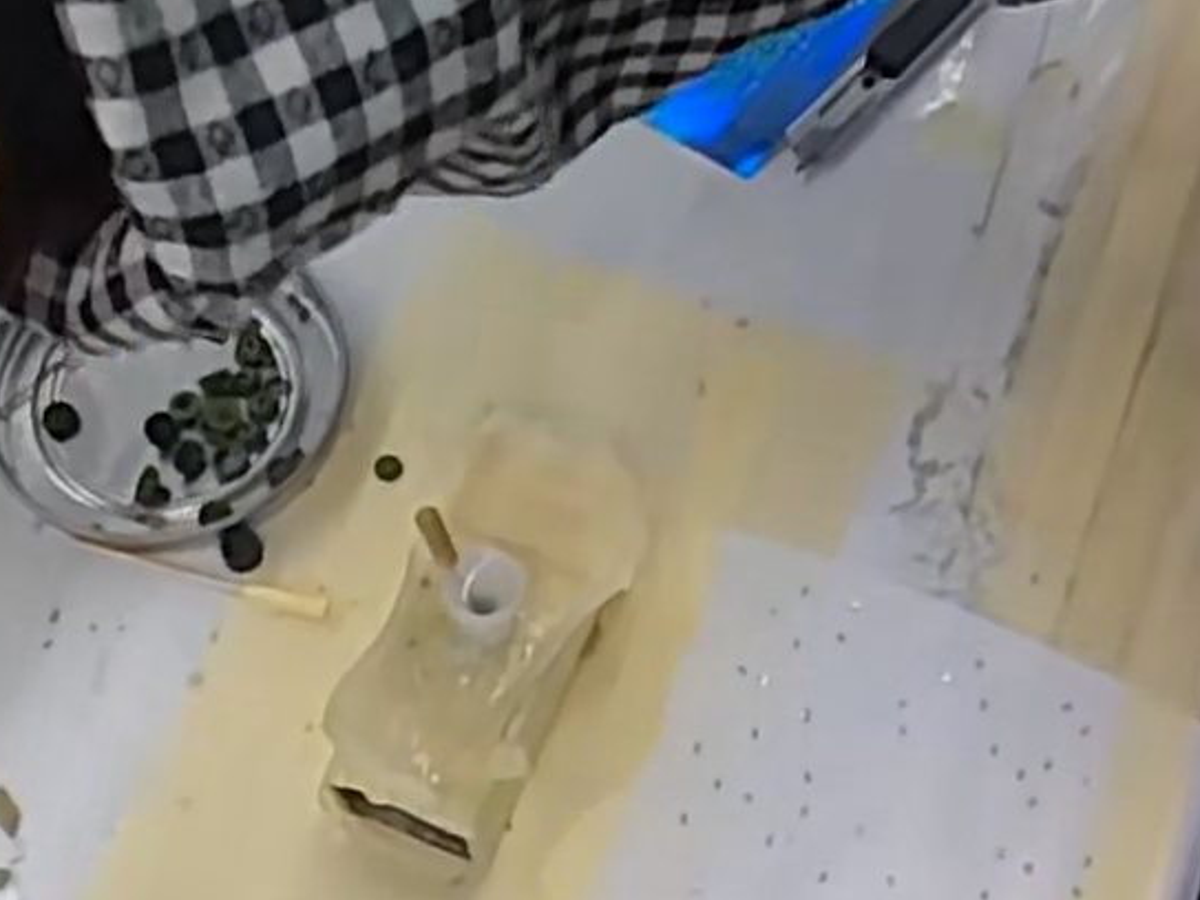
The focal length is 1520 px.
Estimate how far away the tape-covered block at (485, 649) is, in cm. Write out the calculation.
Endpoints: (576, 435), (376, 834)
Actual size ≈ 8.5 cm
Size in pixels = √((576 - 376)² + (834 - 435)²) = 446 px
Depth = focal length × actual size / size in pixels = 1520 × 8.5 / 446 = 29.0 cm
